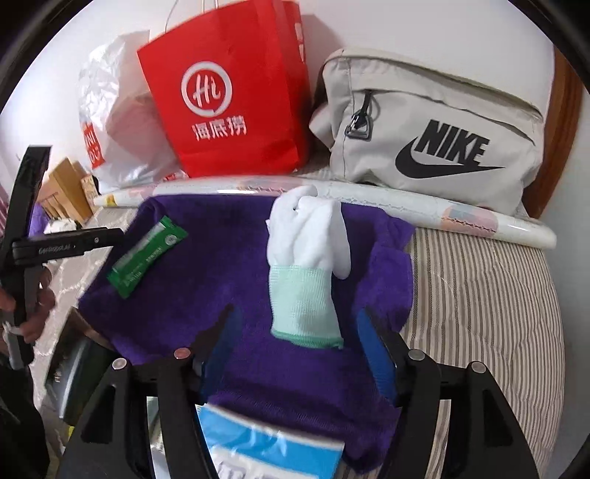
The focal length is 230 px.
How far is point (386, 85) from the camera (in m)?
0.191
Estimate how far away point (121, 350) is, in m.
0.153
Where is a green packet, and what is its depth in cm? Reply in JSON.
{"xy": [128, 272], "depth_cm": 23.0}
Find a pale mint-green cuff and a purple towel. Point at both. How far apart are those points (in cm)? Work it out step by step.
Pale mint-green cuff: pixel (304, 313), depth ≈ 16.4 cm
Purple towel: pixel (316, 391), depth ≈ 14.2 cm
Gap across the image ≈ 5.7 cm
Depth gap = 16.4 - 14.2 = 2.2 cm
Distance = sqrt(gap across the image^2 + depth gap^2) = sqrt(5.7^2 + 2.2^2) = 6.1 cm
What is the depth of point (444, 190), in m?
0.220
